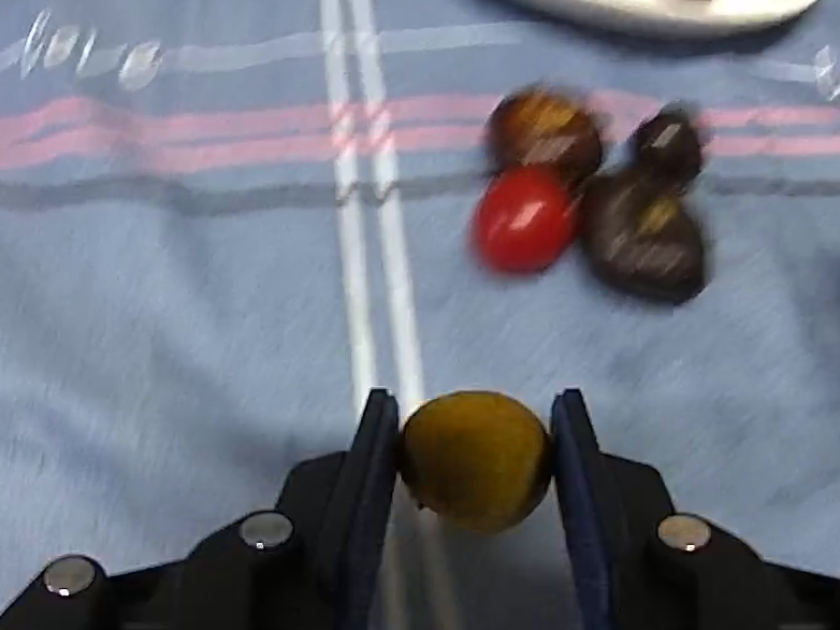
To grasp the red tomato, what opening width is needed? Measure in centimetres.
It's about 3.0 cm across.

Of the two, the yellow-green fruit located at 474,456 and the small dark glossy fruit located at 665,145, which one is farther back?
It would be the small dark glossy fruit.

Checking: how far is the red tomato from my camera right now? Measure in centimetres.
About 19.6 cm.

